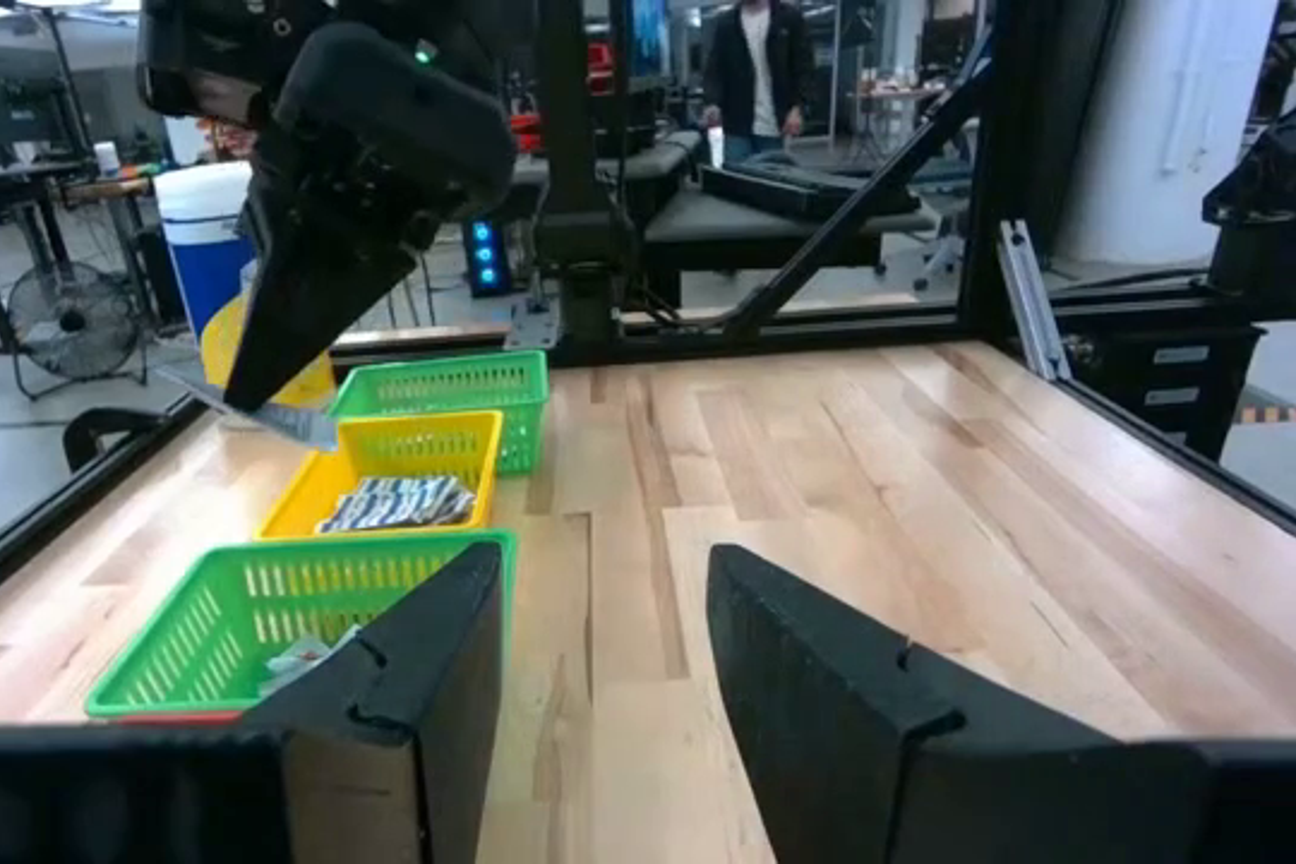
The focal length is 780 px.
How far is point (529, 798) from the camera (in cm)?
32.1
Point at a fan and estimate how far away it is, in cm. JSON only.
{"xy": [75, 320], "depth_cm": 349.7}
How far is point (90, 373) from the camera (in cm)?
355.2
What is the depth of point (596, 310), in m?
0.788
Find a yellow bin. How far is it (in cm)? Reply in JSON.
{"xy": [430, 445], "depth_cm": 56.7}
